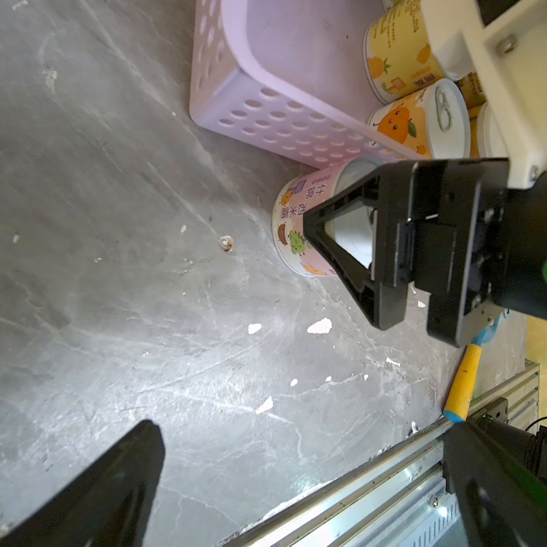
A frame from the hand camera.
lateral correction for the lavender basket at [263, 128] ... Left.
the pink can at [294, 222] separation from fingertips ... 13.1 centimetres.
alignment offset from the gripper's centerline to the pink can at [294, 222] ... 0.4 centimetres left, then 2.1 centimetres up.
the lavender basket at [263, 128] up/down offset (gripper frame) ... 7.5 centimetres up.
